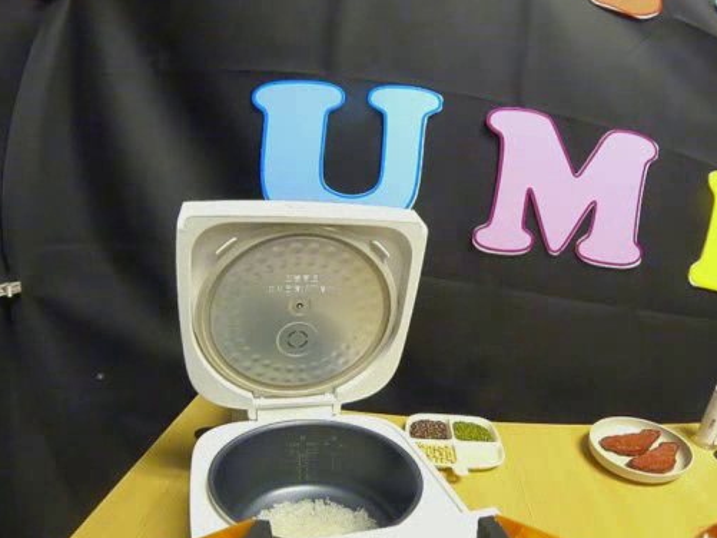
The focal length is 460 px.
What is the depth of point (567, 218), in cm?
77.0
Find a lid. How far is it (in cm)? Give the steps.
Location: (298, 271)
Endpoints: (179, 309), (411, 309)
Apparent size = 411 − 179 = 232 px
Real size ≈ 24.0 cm
Depth = focal length × real size / apparent size = 460 × 24.0 / 232 = 47.6 cm
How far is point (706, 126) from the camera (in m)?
0.67
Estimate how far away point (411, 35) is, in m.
0.66
